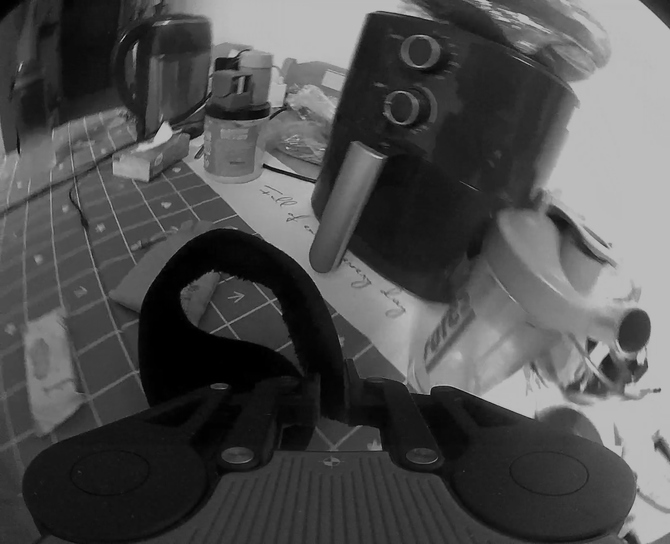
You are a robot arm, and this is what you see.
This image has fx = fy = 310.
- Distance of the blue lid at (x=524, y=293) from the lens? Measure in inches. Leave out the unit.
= 5.8
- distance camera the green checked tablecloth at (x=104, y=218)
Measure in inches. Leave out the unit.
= 13.0
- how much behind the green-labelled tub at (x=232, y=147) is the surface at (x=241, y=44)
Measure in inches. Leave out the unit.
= 20.5
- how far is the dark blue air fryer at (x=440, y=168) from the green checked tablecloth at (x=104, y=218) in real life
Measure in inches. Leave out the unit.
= 15.8
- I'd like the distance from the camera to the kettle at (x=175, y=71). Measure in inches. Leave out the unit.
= 16.1
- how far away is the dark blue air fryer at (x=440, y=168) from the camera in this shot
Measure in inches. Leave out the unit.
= 9.6
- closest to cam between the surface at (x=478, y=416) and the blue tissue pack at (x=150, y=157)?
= surface at (x=478, y=416)
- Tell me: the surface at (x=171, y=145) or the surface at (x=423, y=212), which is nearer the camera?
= surface at (x=423, y=212)
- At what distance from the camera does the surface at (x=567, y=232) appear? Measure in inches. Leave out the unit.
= 5.2
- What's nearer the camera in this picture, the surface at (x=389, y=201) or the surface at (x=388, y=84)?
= surface at (x=388, y=84)
